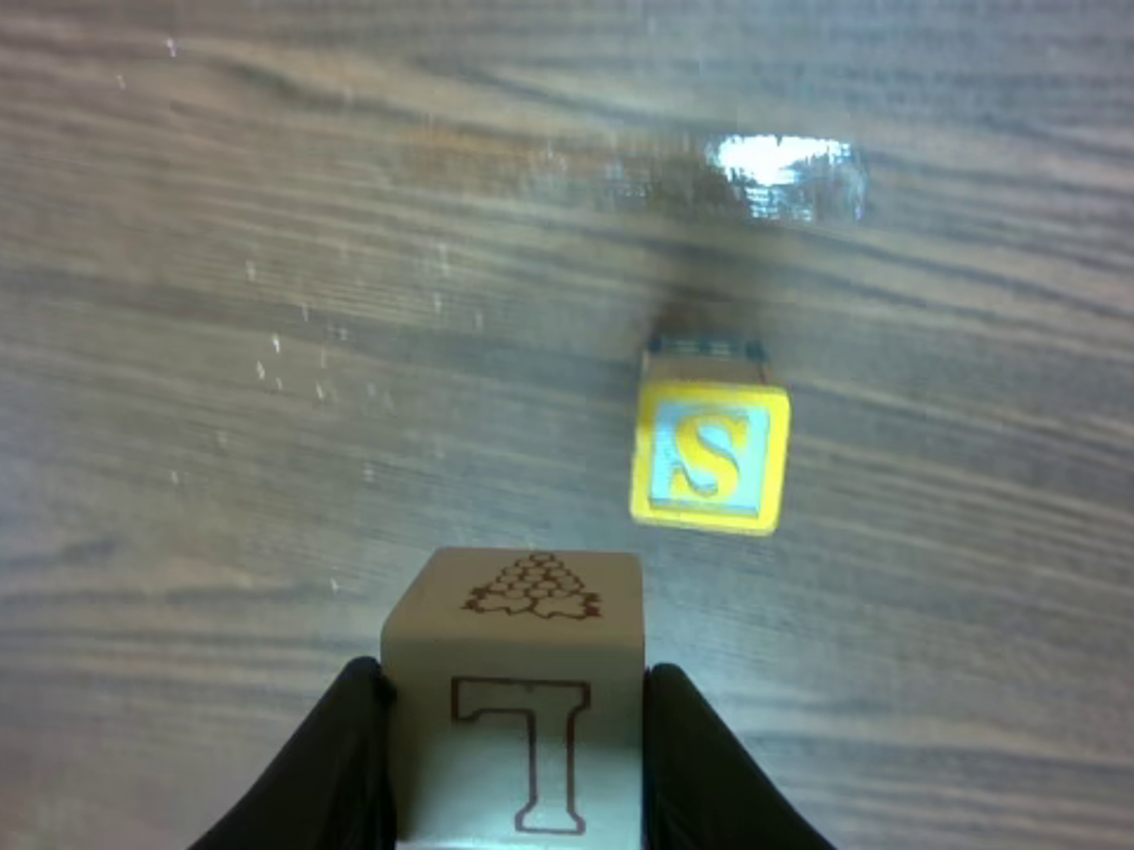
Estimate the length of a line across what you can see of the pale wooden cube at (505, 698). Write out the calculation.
Physical span ≈ 2.7 cm
Edge pixels: (397, 697), (638, 700)
Span in pixels = √((638 − 397)² + (700 − 697)²) = 241 px
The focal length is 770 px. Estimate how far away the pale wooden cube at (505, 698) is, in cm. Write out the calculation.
Depth = focal length × physical span / span in pixels = 770 × 2.7 / 241 = 8.6 cm
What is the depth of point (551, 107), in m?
0.203
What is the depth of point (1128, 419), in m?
0.194
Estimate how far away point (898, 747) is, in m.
0.229
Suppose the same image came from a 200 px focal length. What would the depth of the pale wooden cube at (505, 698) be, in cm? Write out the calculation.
Depth = focal length × physical span / span in pixels = 200 × 2.7 / 241 = 2.2 cm
